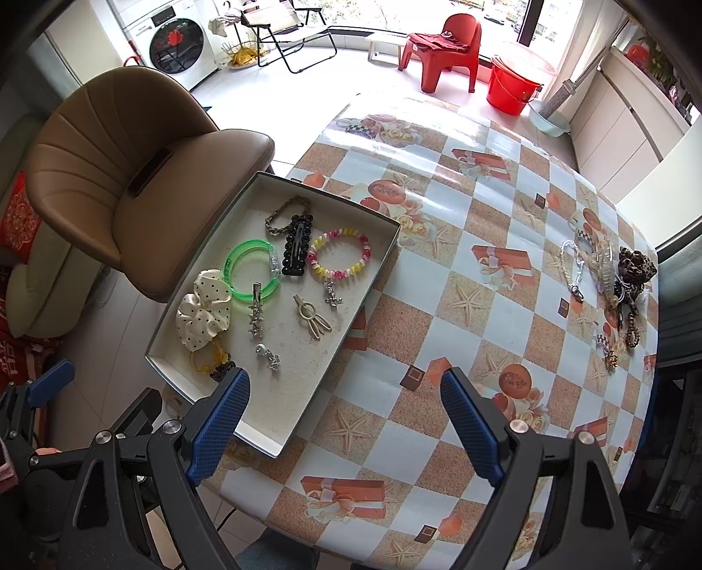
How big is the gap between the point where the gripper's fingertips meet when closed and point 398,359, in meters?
0.173

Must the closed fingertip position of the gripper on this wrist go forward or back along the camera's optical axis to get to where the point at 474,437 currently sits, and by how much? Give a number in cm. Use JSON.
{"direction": "back", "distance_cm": 4.7}

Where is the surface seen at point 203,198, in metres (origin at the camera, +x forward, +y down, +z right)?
(0.514, -0.227, -0.314)

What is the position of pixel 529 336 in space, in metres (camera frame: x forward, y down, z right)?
(0.284, 0.047, 0.236)

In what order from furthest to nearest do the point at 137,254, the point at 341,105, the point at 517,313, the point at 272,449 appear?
the point at 341,105 > the point at 137,254 > the point at 517,313 > the point at 272,449

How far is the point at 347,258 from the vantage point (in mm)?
319

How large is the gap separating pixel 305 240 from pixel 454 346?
0.214m

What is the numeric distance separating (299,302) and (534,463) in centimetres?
26.9

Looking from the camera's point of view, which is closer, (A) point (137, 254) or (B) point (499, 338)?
(B) point (499, 338)

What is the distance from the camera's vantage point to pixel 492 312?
0.972 ft

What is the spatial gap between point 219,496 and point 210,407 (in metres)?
0.283

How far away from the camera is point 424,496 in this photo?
24.1 cm

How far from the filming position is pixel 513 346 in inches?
11.14

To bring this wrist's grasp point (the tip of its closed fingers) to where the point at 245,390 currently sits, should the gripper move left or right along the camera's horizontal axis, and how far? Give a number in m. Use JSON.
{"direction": "left", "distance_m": 0.046}

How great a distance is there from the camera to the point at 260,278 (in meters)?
0.318

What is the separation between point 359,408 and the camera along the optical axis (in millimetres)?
277

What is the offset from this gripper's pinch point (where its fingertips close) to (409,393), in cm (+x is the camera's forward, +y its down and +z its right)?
(14.9, 6.7, 7.1)

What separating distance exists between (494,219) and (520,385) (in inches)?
8.99

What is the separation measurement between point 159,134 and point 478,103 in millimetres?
1661

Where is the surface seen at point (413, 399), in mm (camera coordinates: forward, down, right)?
(276, 110, 76)

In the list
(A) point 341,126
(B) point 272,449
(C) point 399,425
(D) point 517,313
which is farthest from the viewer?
(A) point 341,126

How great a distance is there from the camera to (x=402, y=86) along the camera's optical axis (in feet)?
4.002

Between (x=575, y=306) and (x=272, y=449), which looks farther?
(x=575, y=306)

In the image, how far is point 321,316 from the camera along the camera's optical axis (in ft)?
0.992

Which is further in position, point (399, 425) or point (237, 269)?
point (237, 269)

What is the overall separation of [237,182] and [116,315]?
98.2cm

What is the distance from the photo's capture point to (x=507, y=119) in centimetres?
113.3
